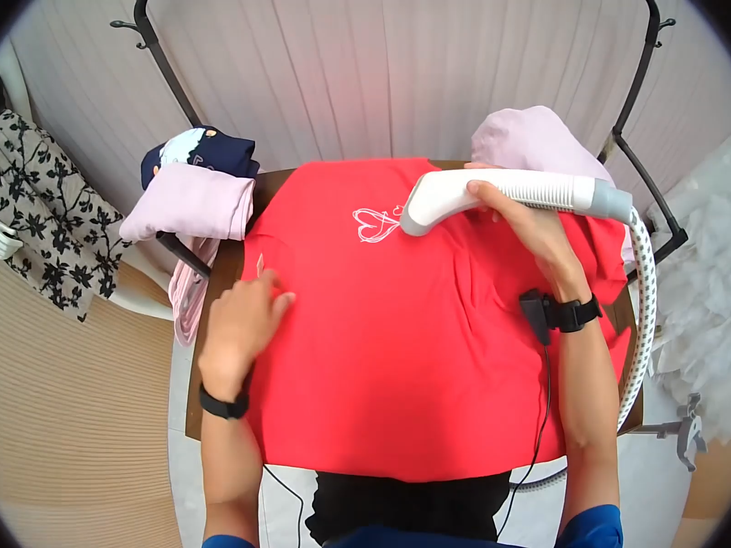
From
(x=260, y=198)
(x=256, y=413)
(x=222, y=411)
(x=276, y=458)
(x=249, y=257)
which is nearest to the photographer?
(x=222, y=411)

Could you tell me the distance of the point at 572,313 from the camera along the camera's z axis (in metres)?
0.240

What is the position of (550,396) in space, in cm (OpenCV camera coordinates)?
(24.2, 15.8, 28.3)

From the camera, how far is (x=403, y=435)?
0.309m

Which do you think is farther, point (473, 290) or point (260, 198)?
point (260, 198)

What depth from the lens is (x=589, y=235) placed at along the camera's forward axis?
0.906 feet

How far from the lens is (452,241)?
0.413m

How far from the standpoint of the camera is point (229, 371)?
0.814ft

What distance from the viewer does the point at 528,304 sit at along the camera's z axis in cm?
30.0

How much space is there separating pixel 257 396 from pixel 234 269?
0.724ft

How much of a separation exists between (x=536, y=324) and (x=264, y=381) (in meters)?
0.370

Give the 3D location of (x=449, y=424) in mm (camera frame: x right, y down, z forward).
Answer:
(108, 191, 309)

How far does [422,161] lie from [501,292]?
0.951 feet

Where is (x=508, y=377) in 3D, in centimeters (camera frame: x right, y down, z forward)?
(19.3, 13.7, 32.6)

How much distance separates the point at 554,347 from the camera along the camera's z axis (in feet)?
0.939

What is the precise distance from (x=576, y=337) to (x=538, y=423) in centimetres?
14.5

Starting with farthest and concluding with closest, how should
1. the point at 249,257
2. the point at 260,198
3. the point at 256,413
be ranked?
the point at 260,198 → the point at 249,257 → the point at 256,413

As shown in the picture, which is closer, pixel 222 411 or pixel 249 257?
pixel 222 411

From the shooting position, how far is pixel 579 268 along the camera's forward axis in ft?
0.763

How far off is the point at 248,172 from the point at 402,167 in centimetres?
28.5

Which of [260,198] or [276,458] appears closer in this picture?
[276,458]

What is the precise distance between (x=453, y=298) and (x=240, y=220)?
336 mm

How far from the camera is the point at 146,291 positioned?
1003mm
